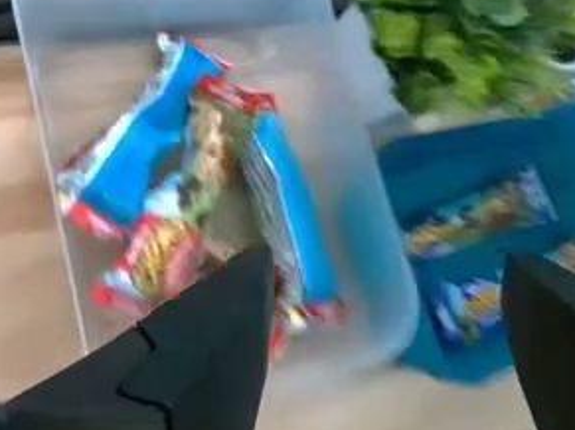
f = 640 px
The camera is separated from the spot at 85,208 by 29.1 centimeters.
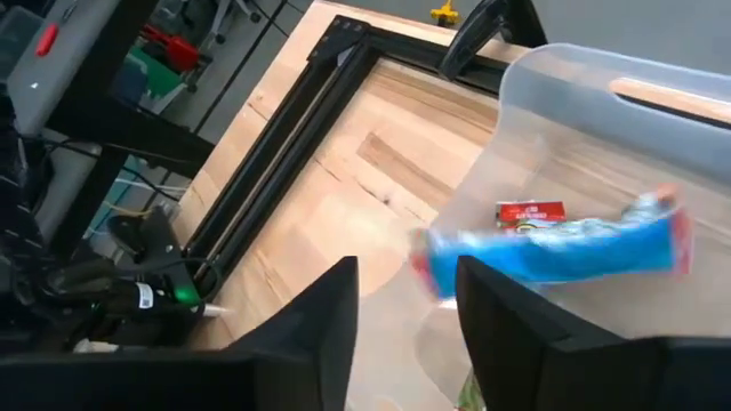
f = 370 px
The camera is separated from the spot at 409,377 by 24.2 centimeters.
